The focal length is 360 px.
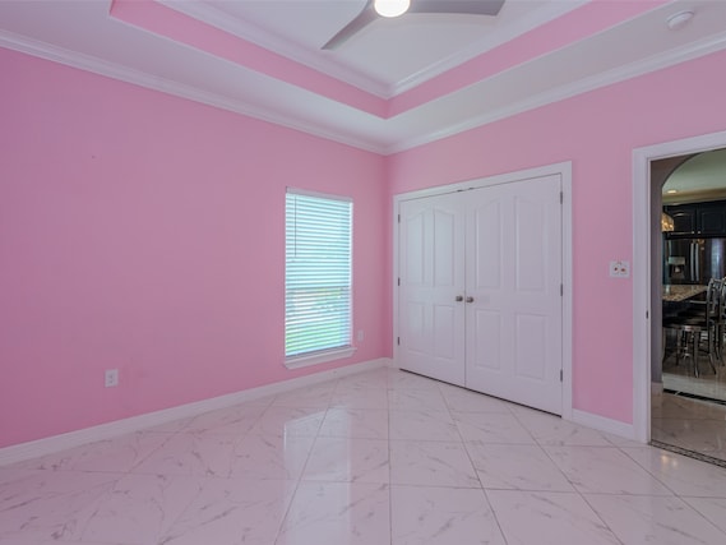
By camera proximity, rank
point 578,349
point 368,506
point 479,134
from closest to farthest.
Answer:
point 368,506 < point 578,349 < point 479,134

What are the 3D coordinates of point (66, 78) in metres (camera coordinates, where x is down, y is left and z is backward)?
(-1.36, 2.07, -2.54)

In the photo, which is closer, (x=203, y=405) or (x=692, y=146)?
(x=692, y=146)

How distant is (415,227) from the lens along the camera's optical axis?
13.9 feet

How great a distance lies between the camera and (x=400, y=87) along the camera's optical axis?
3437 mm

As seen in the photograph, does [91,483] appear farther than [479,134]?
No

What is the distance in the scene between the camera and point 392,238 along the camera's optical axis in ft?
14.8

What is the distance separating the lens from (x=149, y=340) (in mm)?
2893

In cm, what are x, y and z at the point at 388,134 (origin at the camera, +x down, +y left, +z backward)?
(-156, -29, -406)

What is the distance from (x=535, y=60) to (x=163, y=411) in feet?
12.8

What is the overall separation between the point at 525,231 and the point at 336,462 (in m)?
2.48

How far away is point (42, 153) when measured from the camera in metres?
2.46

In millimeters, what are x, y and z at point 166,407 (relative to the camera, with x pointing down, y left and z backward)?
(1112, 1613, -2972)

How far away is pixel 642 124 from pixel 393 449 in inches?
116

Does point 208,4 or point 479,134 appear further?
point 479,134

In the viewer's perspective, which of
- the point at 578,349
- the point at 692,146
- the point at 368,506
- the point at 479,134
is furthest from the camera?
the point at 479,134

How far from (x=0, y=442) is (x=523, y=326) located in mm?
3954

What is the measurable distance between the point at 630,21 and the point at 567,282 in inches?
70.8

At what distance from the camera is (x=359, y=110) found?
342 centimetres

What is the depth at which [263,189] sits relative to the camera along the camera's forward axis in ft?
11.6

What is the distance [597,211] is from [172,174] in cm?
344

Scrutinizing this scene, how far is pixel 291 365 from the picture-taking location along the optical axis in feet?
12.2

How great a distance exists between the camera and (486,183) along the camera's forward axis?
138 inches
